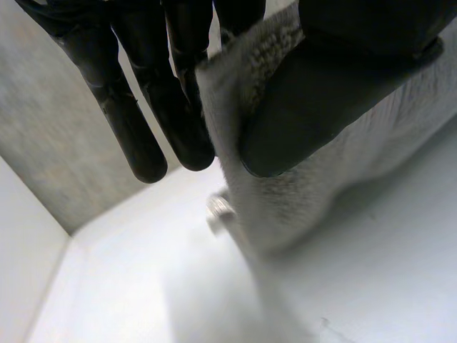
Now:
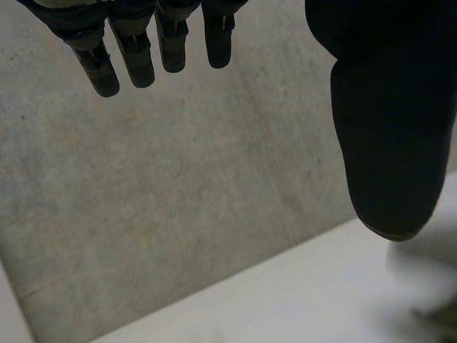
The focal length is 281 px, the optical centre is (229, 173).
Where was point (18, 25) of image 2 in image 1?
out of view
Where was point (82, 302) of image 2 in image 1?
[86, 185]
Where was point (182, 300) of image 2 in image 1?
[171, 173]
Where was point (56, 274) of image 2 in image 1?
[56, 163]
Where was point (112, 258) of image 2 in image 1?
[103, 145]
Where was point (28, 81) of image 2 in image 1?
out of view
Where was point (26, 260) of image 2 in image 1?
[24, 155]
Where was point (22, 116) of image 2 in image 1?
out of view
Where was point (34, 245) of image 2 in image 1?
[28, 141]
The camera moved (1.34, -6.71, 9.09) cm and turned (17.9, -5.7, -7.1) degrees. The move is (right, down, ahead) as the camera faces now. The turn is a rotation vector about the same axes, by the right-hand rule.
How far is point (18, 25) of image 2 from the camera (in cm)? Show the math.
Same point in image 1: out of view, so can't triangulate
Estimated depth ≈ 55.6 cm
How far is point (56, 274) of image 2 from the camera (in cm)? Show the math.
Same point in image 1: (56, 163)
Lens distortion: small
With the camera's turn undone = (56, 163) rotated by (-17.9, 5.7, 7.1) degrees = (86, 231)
Parallax in y = 231 - 274 = -43 px
Pixels from centre = 231 - 173 = 58 px
Depth = (focal length * move down - pixels from centre * move ahead) / parallax = (281 * (-6.71) - 58 * 9.09) / (-43) = (-1885.51 - 527.22) / (-43) = -2412.73 / (-43) = 56.1 cm
